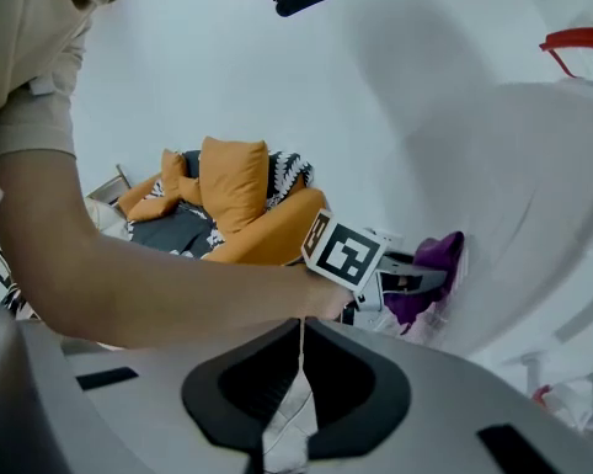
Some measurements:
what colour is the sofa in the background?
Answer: the sofa is a mustard orange colour.
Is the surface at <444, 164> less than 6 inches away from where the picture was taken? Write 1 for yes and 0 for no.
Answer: 0
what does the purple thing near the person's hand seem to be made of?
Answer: some kind of soft fabric or thin plastic
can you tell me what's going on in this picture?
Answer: a wide-angle gripper camera shows a person's arm reaching across the view, with a cube bearing a black and white marker by their hand and a couch with cushions behind.
